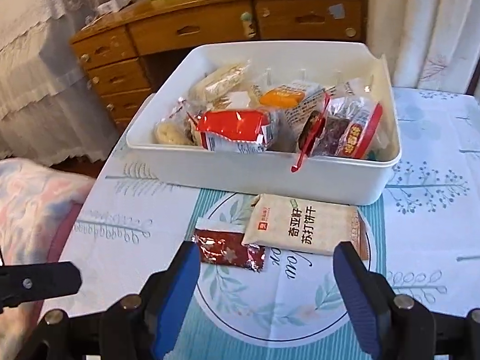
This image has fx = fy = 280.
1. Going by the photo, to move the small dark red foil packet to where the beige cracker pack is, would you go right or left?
right
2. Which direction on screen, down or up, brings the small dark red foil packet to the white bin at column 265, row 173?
up
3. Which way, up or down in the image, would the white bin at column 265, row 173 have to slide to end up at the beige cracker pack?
down
